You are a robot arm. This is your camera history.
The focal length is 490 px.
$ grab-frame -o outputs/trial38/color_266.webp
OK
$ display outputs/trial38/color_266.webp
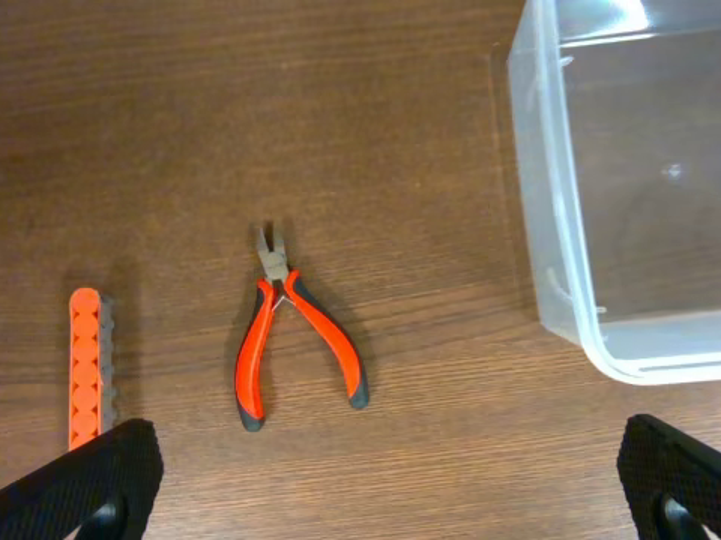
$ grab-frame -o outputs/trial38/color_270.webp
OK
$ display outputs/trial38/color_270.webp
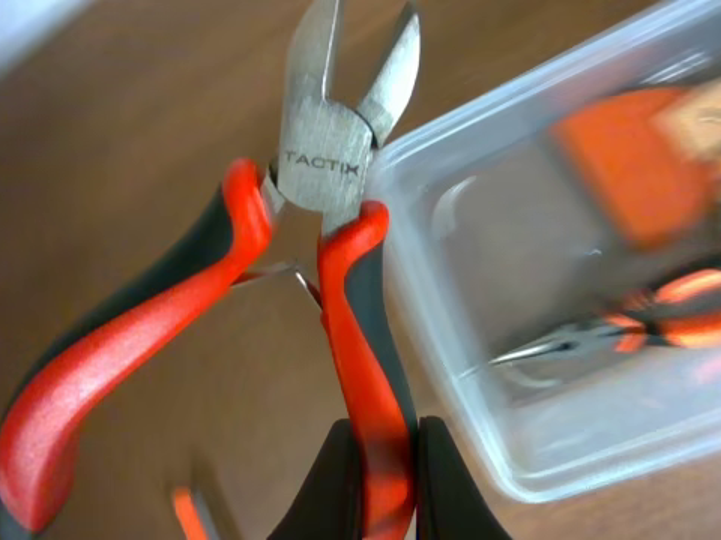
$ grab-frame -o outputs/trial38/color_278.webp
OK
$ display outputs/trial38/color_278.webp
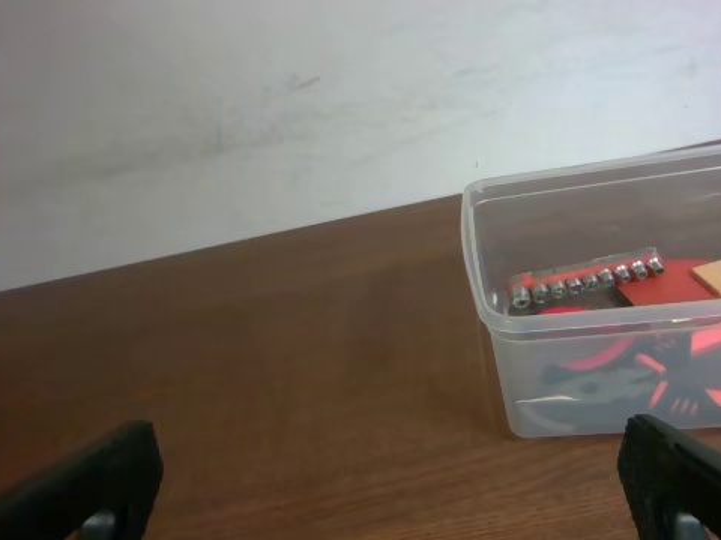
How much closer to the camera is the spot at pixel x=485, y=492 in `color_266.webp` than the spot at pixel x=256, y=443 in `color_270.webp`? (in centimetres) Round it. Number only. 10
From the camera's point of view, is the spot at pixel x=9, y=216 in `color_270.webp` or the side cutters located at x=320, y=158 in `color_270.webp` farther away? spot at pixel x=9, y=216 in `color_270.webp`
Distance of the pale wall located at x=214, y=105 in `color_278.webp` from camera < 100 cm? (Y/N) Y
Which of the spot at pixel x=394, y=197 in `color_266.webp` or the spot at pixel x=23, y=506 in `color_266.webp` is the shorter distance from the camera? spot at pixel x=23, y=506 in `color_266.webp`
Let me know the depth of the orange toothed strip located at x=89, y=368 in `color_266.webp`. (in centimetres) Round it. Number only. 26
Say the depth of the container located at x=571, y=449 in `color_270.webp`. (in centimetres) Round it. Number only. 31
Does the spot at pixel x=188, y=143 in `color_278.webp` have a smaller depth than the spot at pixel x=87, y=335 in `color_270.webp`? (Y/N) N
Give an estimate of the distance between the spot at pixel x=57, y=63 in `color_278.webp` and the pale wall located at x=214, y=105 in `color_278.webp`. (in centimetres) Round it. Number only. 16
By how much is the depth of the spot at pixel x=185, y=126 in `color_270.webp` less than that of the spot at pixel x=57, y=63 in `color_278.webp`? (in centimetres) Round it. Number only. 17
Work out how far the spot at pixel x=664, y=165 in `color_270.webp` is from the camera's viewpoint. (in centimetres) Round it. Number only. 28
